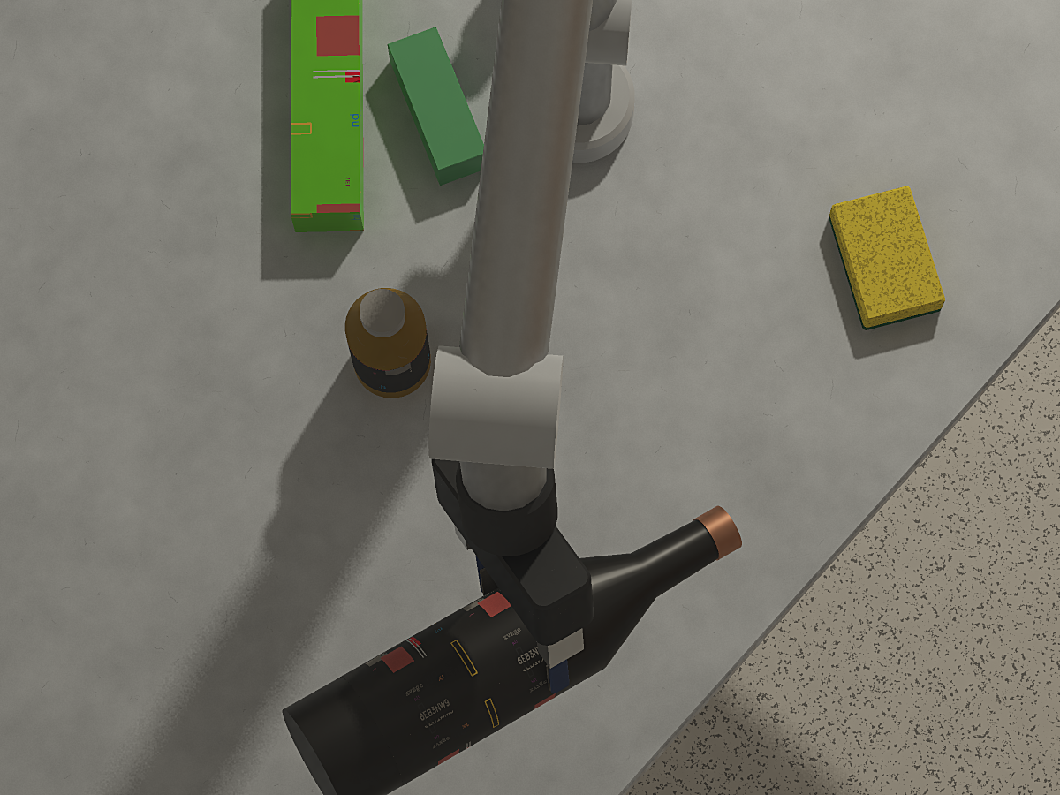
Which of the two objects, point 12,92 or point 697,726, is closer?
point 12,92

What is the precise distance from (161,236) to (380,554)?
281 mm

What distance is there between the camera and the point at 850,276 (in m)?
1.99

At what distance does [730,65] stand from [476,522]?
1.937ft

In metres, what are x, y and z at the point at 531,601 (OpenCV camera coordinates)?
(0.001, 0.115, 1.581)

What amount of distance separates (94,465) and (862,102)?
60.6 centimetres

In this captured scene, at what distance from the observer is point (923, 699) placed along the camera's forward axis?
8.738ft

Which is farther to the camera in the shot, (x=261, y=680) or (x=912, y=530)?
(x=912, y=530)

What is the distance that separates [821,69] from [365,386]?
0.40 metres

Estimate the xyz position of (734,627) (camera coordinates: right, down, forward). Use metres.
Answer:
(0.140, 0.158, 1.937)

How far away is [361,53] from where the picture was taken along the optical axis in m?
2.03

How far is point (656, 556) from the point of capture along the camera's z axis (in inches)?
68.99

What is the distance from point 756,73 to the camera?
2.04 meters

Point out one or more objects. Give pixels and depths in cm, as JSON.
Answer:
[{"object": "sponge", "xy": [886, 258], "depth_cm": 197.9}]

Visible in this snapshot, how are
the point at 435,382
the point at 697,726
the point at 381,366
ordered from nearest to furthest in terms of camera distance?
1. the point at 435,382
2. the point at 381,366
3. the point at 697,726

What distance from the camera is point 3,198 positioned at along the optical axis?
202.1cm

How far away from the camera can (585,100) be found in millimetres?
1948

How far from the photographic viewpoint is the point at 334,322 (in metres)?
2.00
